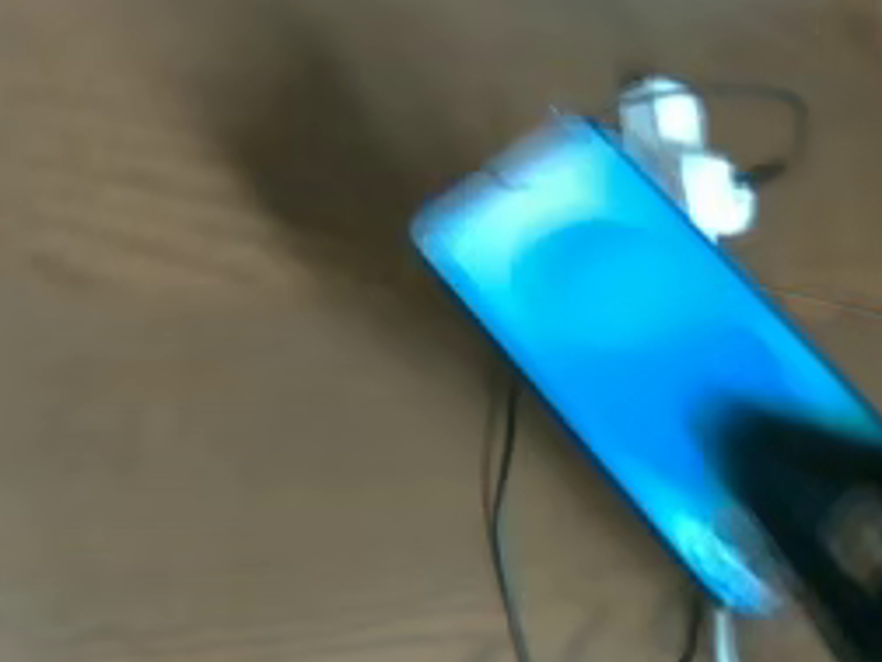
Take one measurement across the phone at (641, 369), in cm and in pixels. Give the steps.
Physical span ≈ 7.2 cm
Edges: (574, 434), (741, 275)
Span in the image = √((741 − 574)² + (434 − 275)²) = 231 px
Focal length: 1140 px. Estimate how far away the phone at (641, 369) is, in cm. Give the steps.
Depth = focal length × physical span ÷ span in the image = 1140 × 7.2 ÷ 231 = 35.5 cm
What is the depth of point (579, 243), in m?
0.36
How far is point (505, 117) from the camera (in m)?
0.66
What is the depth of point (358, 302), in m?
0.56
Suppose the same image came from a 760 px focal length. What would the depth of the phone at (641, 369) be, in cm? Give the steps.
Depth = focal length × physical span ÷ span in the image = 760 × 7.2 ÷ 231 = 23.7 cm
